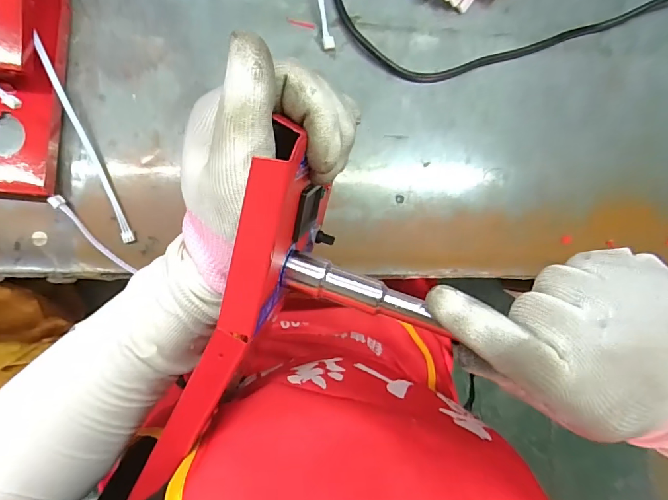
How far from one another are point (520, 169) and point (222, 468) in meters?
0.330

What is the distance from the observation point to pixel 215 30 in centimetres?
33.2

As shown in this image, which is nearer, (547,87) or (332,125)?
(332,125)

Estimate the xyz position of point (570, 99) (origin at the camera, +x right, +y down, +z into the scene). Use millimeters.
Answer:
(205, -132, 397)

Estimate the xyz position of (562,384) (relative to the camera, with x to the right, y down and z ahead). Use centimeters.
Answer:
(8.9, 5.3, 17.5)

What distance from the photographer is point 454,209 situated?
0.368m

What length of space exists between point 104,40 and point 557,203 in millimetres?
395

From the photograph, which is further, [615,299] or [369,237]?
[369,237]

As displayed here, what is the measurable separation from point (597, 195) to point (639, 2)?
0.576ft

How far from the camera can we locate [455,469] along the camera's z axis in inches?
8.21

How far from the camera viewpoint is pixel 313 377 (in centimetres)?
26.9

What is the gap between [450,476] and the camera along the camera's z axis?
0.202 m

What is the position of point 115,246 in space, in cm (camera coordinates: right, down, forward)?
(-16.6, -0.2, 31.2)

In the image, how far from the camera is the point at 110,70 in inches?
12.63

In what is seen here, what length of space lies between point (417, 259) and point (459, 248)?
0.038m

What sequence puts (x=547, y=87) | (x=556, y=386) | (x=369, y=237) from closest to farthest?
(x=556, y=386)
(x=369, y=237)
(x=547, y=87)

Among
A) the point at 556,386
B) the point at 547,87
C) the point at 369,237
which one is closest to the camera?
the point at 556,386

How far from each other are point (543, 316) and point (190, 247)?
16.1cm

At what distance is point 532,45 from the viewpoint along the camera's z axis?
1.260ft

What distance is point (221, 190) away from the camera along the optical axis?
17.1 cm

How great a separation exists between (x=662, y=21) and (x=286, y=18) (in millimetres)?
332

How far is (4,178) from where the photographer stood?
0.983 ft

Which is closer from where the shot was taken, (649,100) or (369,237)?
(369,237)
